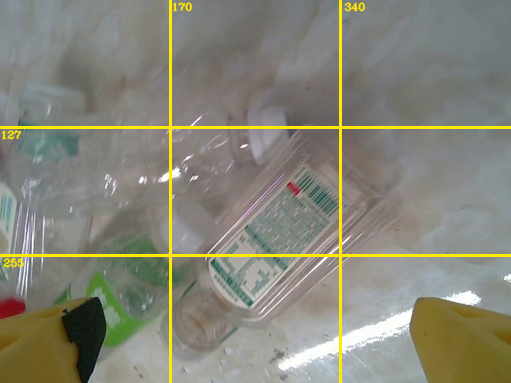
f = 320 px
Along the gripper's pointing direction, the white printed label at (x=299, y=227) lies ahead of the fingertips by 47 millimetres.
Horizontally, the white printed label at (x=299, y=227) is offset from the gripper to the right.
